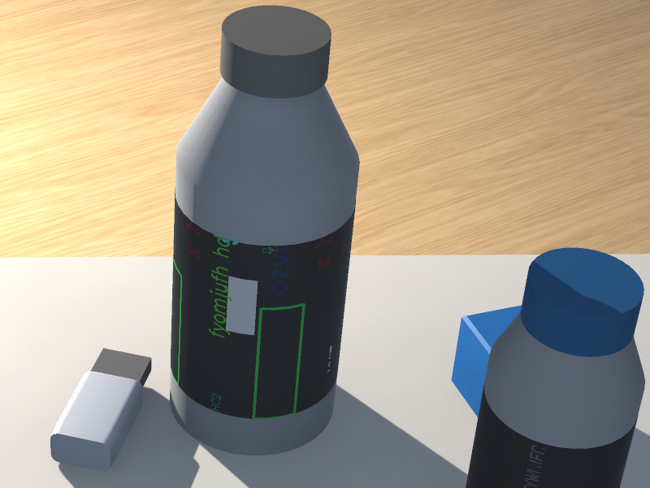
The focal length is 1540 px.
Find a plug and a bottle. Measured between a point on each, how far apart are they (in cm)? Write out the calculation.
Plug: pixel (101, 411), depth ≈ 46.5 cm
Bottle: pixel (262, 241), depth ≈ 42.6 cm
Gap across the image ≈ 7.2 cm
Depth gap = 46.5 - 42.6 = 3.9 cm
Total distance = √(gap across the image² + depth gap²) = √(7.2² + 3.9²) = 8.2 cm
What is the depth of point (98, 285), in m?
0.537
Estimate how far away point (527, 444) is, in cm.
40.3
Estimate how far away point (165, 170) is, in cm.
120.2
